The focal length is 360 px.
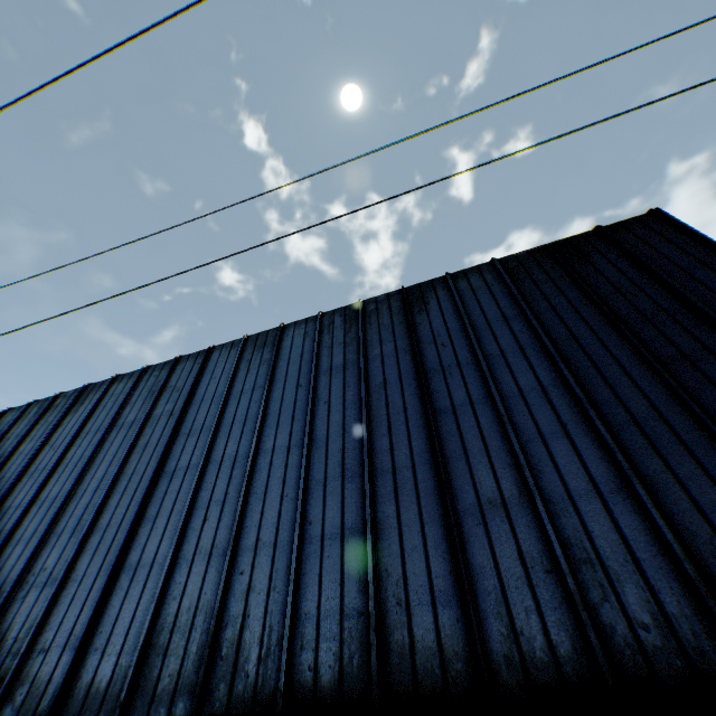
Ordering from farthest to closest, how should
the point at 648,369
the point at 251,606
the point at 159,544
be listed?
the point at 159,544, the point at 648,369, the point at 251,606

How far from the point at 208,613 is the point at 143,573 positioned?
6.76 feet

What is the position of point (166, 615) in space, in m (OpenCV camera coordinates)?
(-3.57, 4.80, 6.66)

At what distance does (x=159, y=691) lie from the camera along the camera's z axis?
5.82 metres

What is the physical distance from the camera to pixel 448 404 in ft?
25.7

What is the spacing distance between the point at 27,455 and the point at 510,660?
50.0 feet

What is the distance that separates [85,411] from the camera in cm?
1297

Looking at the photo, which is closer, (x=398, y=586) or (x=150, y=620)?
(x=398, y=586)

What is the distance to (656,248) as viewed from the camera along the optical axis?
896 cm

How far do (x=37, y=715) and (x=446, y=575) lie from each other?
24.7ft

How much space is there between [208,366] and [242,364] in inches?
58.0

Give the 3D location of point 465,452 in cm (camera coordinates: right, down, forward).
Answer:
(208, 182, 691)

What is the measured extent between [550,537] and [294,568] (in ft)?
14.0

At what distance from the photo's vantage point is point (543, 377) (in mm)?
7484

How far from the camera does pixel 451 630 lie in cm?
511

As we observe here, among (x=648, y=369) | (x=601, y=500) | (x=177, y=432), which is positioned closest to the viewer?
(x=601, y=500)

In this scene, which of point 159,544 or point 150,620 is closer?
point 150,620

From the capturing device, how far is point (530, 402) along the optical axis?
7184 millimetres

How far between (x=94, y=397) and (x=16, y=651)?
27.0 feet

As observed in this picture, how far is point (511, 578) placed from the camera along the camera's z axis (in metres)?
5.28

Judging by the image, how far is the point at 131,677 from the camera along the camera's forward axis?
602 centimetres

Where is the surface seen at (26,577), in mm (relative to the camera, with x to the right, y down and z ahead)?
(-7832, 5191, 8453)

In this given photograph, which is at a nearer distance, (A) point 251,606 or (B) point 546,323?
(A) point 251,606
